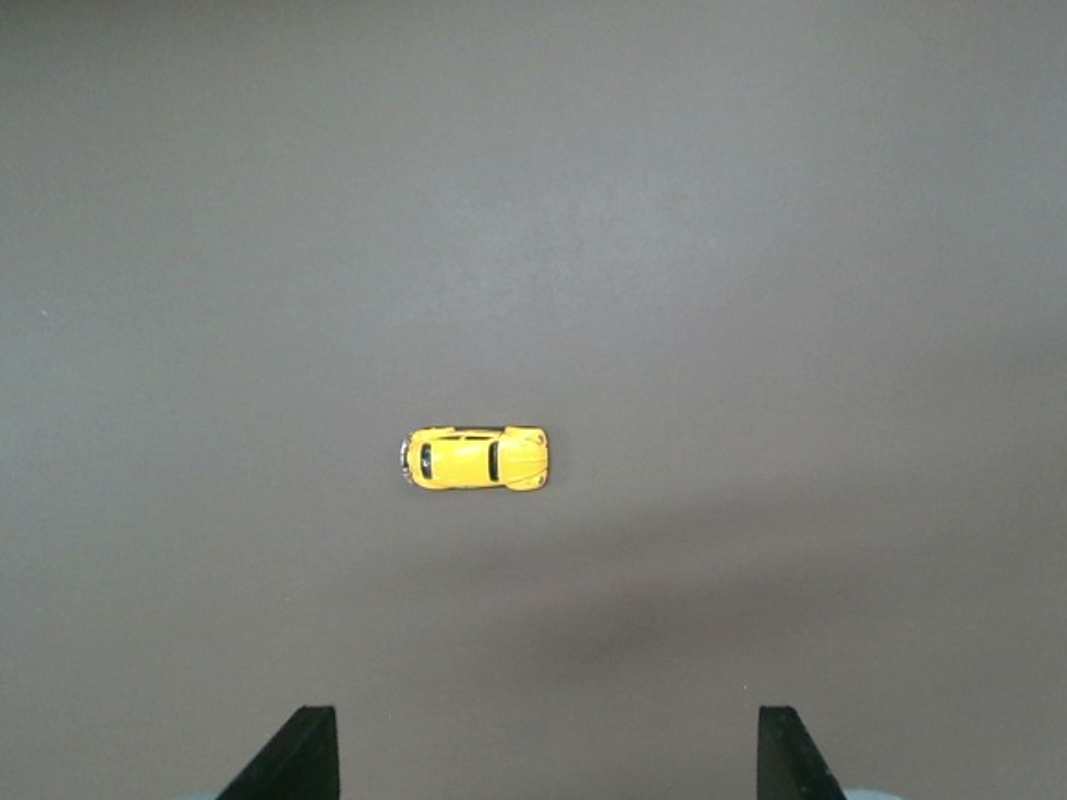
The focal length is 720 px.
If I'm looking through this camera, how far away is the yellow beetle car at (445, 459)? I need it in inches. 20.4 inches, roughly.
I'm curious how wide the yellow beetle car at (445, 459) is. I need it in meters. 0.044 meters, roughly.
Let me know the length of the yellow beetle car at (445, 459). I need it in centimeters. It comes to about 11.1 centimeters.
